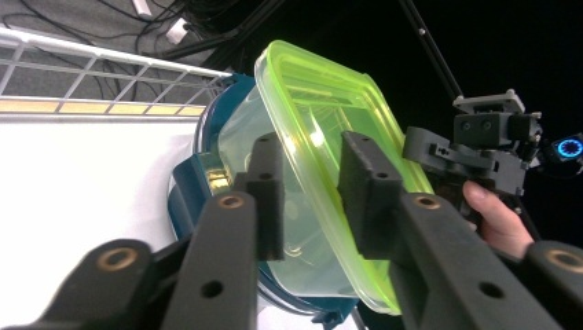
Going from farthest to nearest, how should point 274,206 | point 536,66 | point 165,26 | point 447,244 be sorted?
point 165,26
point 536,66
point 274,206
point 447,244

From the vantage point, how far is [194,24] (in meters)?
1.54

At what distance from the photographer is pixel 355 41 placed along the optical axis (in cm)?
122.9

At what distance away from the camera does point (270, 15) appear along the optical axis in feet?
4.34

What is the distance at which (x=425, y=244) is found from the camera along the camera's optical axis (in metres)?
0.06

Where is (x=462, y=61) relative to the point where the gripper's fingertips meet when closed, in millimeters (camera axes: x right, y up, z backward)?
(649, 393, -1025)

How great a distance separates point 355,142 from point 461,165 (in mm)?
161

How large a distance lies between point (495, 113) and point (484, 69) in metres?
1.06

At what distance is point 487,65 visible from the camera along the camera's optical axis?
1.10 meters

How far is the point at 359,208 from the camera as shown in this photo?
0.09 metres

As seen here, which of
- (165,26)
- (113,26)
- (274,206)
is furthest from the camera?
(165,26)

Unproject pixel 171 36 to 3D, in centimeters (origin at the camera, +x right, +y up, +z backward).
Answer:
(-60.0, 64.2, -147.9)

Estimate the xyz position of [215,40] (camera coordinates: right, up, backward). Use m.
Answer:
(-0.354, 0.577, -1.376)

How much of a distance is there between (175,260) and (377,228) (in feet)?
0.18

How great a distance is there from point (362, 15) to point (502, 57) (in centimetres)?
53.9

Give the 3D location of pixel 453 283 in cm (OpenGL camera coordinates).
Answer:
(2.8, -2.0, -5.1)

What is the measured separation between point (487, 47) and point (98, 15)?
1536mm

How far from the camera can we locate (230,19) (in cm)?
142.6

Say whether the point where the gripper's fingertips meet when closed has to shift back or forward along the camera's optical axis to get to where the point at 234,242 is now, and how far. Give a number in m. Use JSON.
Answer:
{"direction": "back", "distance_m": 0.047}

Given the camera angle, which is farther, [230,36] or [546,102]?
[230,36]

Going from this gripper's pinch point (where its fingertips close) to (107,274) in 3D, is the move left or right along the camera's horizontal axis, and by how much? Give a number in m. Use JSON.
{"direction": "left", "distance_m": 0.037}

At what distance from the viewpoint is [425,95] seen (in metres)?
1.13

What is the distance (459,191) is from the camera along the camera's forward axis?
24.3 centimetres

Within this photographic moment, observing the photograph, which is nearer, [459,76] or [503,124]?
[503,124]

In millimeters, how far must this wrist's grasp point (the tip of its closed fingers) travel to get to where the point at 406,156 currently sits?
125

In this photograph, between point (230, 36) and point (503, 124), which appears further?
point (230, 36)
